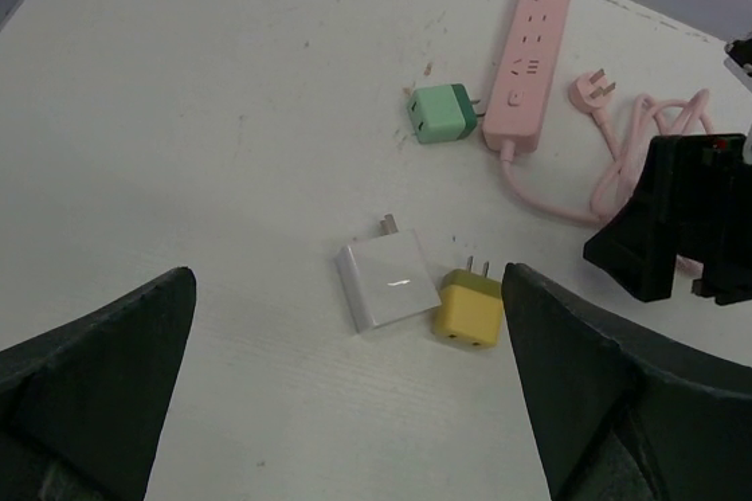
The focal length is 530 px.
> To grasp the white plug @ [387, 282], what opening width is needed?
Around 0.06 m
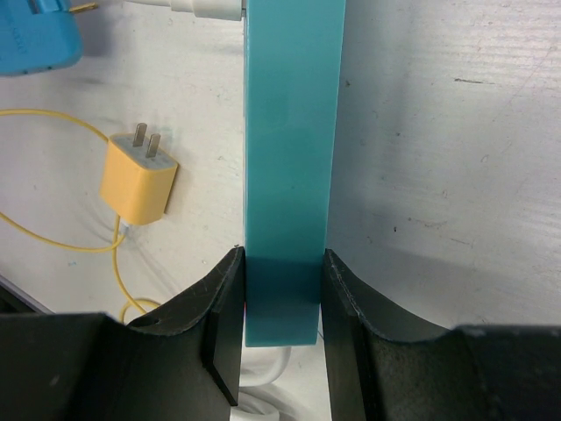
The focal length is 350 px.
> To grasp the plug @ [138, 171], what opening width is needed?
Around 0.04 m
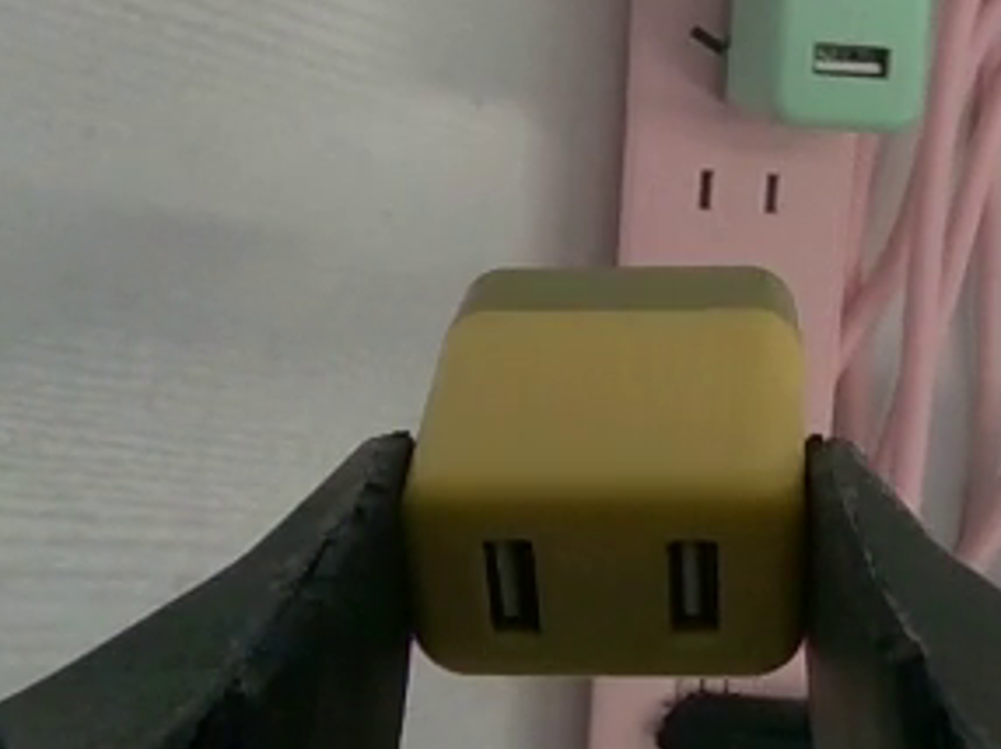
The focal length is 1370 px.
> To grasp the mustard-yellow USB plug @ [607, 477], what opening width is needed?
Around 0.04 m
